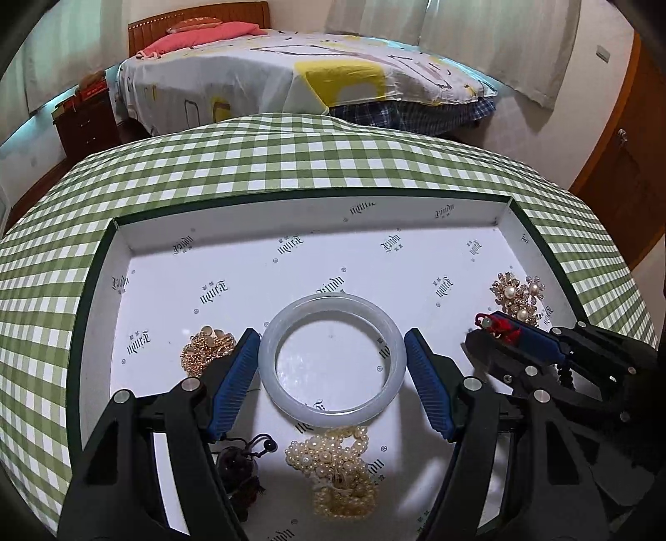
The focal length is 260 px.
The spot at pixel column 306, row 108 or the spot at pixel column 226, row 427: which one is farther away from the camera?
spot at pixel column 306, row 108
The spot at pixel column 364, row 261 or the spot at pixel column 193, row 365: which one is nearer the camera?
spot at pixel column 193, row 365
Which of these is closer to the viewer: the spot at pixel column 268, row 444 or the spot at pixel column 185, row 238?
spot at pixel column 268, row 444
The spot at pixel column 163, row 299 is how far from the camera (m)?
0.13
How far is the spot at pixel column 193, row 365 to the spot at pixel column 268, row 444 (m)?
0.05
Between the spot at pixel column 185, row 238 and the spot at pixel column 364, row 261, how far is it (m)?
0.12
